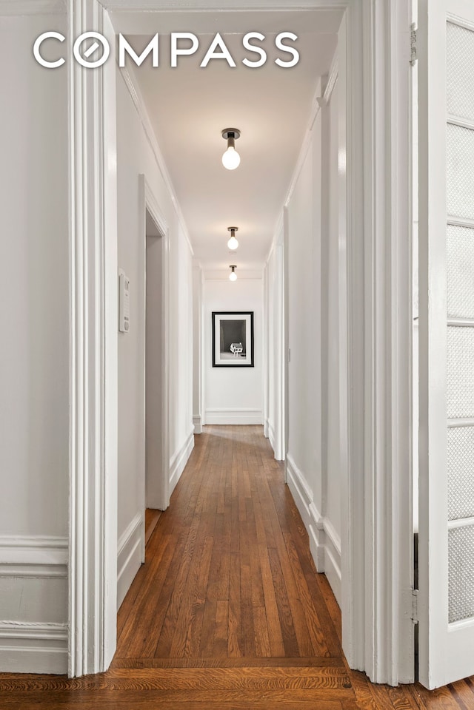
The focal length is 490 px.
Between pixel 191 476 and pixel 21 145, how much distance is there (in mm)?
3347

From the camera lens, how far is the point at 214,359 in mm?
8016

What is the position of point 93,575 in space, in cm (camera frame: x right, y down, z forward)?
(-47, 73, 162)

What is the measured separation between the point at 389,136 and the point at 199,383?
5.85 meters

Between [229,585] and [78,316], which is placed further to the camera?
[229,585]

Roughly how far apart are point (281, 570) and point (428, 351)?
1491 millimetres

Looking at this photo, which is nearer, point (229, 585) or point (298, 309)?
point (229, 585)

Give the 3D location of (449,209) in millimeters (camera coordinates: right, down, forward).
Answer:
(679, -466, 1570)

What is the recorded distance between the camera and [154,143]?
312 cm

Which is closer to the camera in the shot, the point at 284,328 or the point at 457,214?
the point at 457,214

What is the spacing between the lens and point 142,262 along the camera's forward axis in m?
2.73

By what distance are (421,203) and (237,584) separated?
183cm

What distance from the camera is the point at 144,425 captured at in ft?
9.06

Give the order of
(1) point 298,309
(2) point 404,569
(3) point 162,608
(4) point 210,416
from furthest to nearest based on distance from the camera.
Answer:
(4) point 210,416 → (1) point 298,309 → (3) point 162,608 → (2) point 404,569

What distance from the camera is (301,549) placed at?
2.74 m

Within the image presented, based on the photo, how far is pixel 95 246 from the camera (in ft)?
5.37

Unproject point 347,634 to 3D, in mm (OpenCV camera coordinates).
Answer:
(377, 951, 1670)

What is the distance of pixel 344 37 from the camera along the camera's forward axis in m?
1.71

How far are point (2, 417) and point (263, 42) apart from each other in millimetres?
1944

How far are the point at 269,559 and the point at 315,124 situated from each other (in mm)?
2418

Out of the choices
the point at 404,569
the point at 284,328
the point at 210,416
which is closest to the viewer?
the point at 404,569

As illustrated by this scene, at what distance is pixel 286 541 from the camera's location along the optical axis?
2.86 m

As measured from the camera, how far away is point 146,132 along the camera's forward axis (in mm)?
2877
